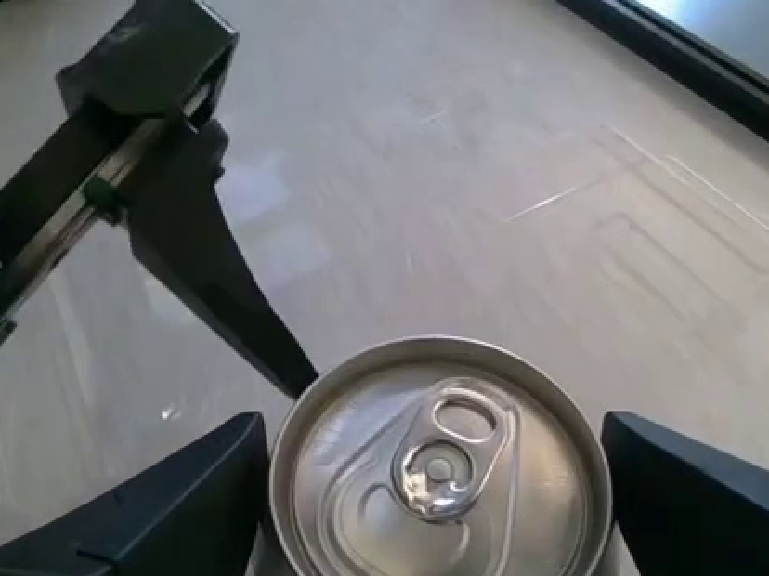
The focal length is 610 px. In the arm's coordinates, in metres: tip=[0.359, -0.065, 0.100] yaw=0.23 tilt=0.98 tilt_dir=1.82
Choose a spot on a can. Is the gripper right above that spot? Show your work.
Can: at (437, 541)
Where the gripper would land: (442, 440)
Offset right in the image ≈ -0.002 m
Offset up in the image ≈ -0.019 m
Image right, in the arm's axes = (cos(yaw), sin(yaw)) = (cos(0.23), sin(0.23)) = (0.974, 0.228)
Image up, in the arm's axes = (-sin(yaw), cos(yaw)) = (-0.228, 0.974)
Move = offset right × image right + offset up × image up = -0.002 × (0.974, 0.228) + (-0.019) × (-0.228, 0.974) = (0.002, -0.019) m
Target = tip + move = (0.359, -0.065) + (0.002, -0.019) = (0.361, -0.084) m
Distance to move = √(0.002² + (-0.019)²) = 0.019 m
Lined up (within 0.02 m)? 0.019 < 0.02, so yes
